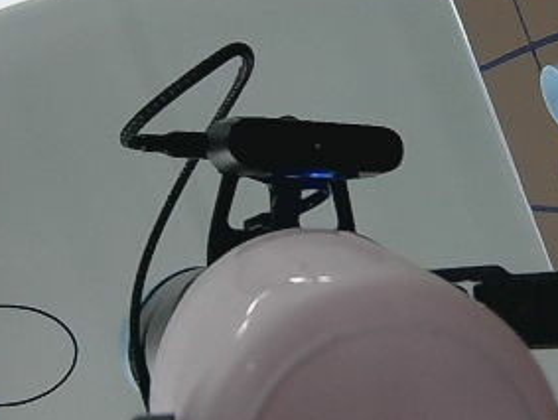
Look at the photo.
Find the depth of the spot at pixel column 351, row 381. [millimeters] 145 millimetres
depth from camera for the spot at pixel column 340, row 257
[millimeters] 170 millimetres
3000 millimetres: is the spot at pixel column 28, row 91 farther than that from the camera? No
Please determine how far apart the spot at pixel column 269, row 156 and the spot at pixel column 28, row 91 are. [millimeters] 2309 millimetres
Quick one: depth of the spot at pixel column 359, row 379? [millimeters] 145 millimetres
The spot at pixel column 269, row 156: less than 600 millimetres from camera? Yes
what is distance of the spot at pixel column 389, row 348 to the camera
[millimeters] 146 millimetres
